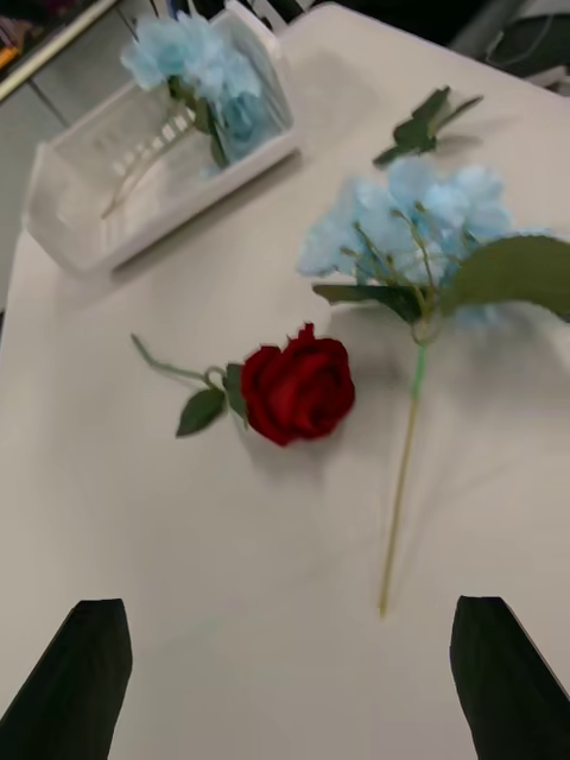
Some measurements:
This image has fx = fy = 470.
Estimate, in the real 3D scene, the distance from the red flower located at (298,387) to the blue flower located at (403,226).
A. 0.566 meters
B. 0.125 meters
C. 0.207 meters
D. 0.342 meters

B

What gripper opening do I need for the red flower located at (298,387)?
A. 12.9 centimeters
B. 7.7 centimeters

B

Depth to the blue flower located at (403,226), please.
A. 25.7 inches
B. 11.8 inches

B

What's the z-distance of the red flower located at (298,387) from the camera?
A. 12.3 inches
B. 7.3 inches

A

